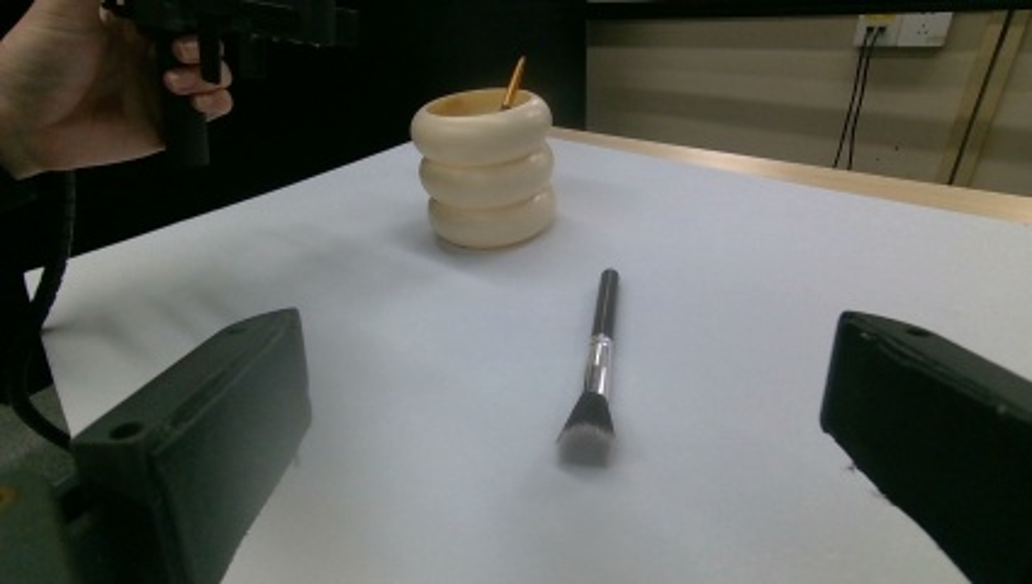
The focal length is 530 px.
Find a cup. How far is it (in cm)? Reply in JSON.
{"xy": [483, 144], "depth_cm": 34.9}
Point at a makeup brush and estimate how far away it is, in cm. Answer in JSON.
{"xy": [585, 436], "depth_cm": 23.4}
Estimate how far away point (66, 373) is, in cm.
32.2
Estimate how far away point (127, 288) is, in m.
0.414
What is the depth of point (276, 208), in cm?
52.9
